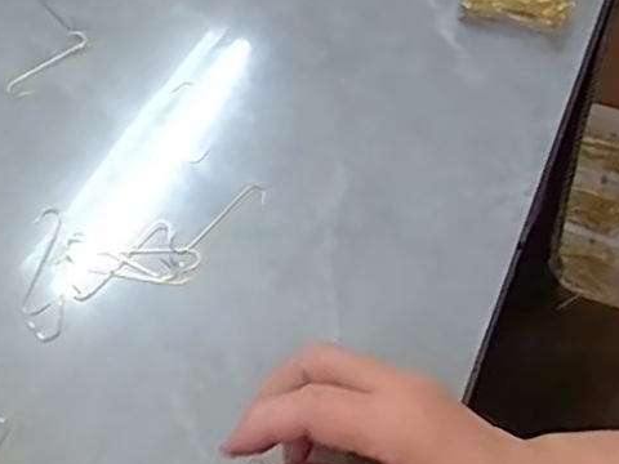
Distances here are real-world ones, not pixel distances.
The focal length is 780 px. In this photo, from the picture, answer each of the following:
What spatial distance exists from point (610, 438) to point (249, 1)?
353 millimetres

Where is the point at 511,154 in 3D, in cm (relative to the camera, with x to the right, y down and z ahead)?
(12.4, -4.9, 48.1)

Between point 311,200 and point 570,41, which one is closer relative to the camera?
point 311,200

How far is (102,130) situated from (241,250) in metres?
0.121

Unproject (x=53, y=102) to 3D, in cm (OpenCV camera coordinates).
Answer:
(-16.0, -8.1, 47.4)

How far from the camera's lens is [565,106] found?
0.508 m

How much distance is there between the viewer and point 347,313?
1.350 ft

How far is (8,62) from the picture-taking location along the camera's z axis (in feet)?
1.600

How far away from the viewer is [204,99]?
0.478 m

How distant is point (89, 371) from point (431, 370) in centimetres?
17.0

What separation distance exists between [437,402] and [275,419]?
0.066 m

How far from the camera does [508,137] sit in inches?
19.19

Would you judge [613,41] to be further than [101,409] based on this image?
Yes

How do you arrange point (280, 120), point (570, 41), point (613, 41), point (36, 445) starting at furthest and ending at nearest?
point (613, 41), point (570, 41), point (280, 120), point (36, 445)

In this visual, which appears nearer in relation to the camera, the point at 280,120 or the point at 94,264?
the point at 94,264

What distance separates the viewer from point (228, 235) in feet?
1.408

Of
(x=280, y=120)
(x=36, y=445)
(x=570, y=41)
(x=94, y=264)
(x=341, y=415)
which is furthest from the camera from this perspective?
(x=570, y=41)

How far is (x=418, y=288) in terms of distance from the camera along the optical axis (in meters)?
0.424

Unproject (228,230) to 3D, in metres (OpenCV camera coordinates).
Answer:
(-0.045, -0.001, 0.431)

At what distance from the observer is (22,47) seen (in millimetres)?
495

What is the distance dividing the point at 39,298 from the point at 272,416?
15.8cm

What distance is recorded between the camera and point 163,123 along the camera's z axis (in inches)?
18.39

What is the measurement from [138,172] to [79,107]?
6.6 cm
